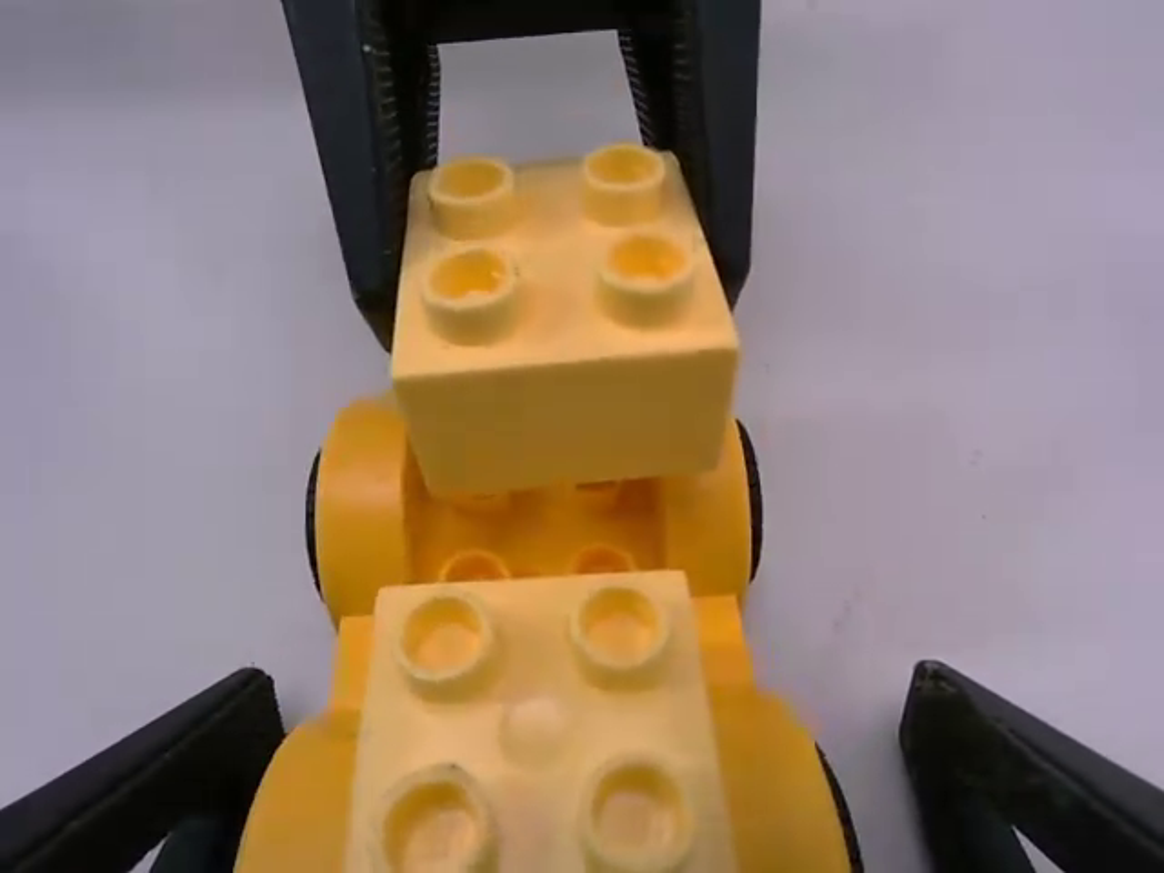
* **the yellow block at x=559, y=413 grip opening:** 32 mm
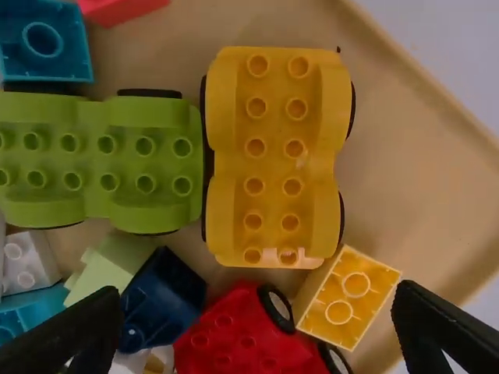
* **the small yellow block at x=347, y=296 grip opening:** 37 mm
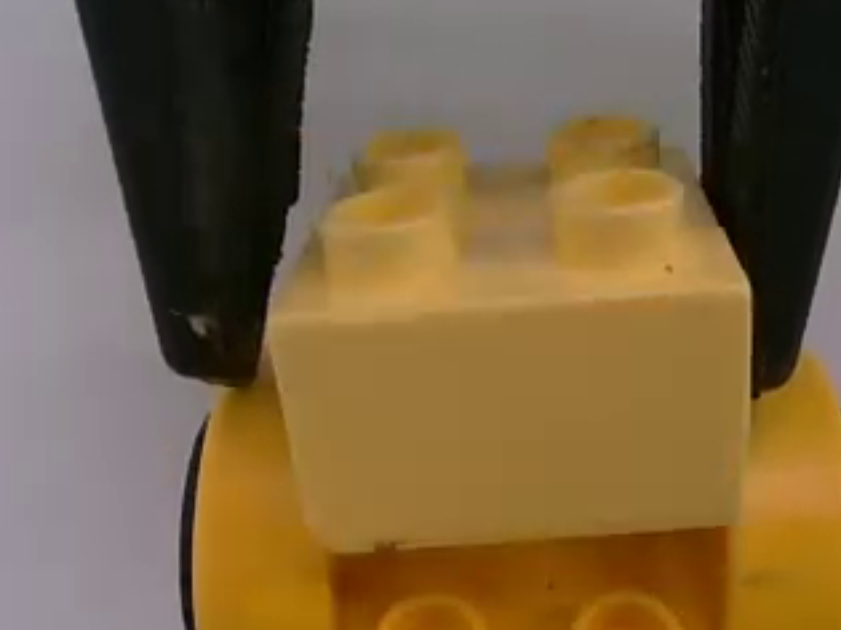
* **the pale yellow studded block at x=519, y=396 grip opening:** 34 mm
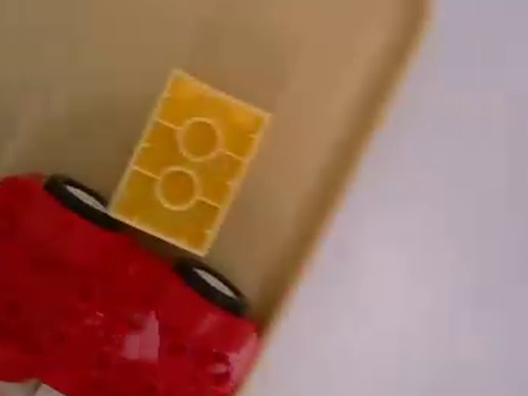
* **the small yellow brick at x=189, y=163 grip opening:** 32 mm
